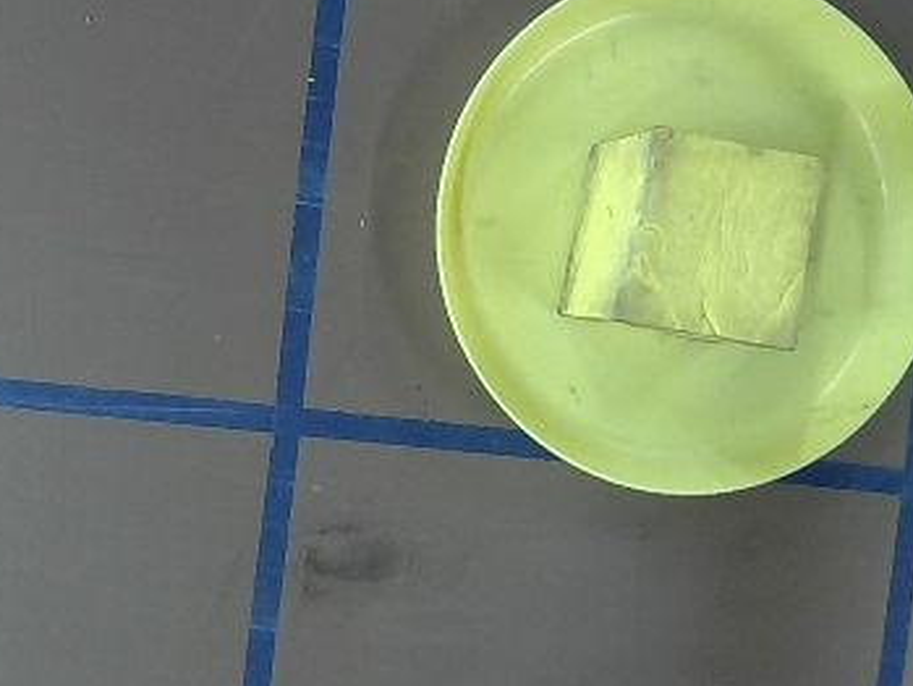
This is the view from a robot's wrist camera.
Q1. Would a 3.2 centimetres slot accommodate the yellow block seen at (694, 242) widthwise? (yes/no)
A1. No.

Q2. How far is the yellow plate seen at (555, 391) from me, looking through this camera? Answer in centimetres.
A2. 43.3 centimetres.

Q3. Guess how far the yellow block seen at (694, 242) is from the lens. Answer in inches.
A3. 14.8 inches.

